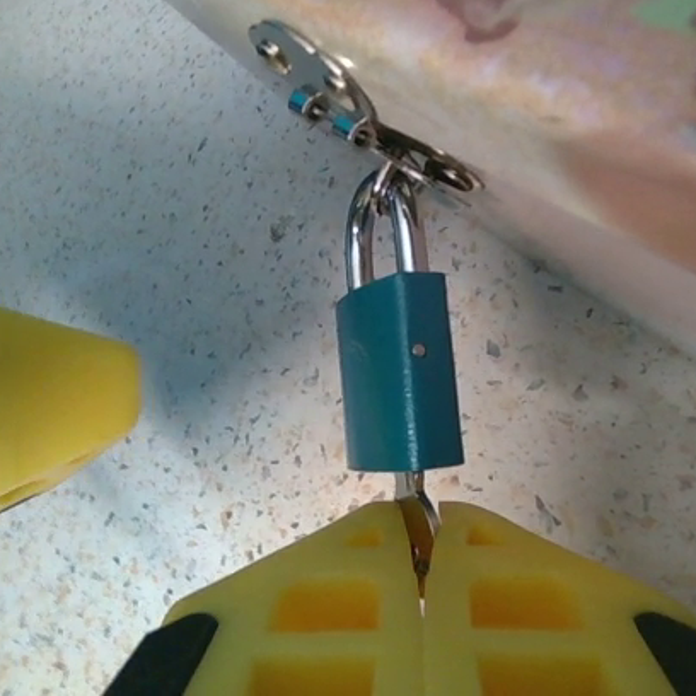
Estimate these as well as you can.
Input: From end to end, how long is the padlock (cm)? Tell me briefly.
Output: Around 4.0cm long.
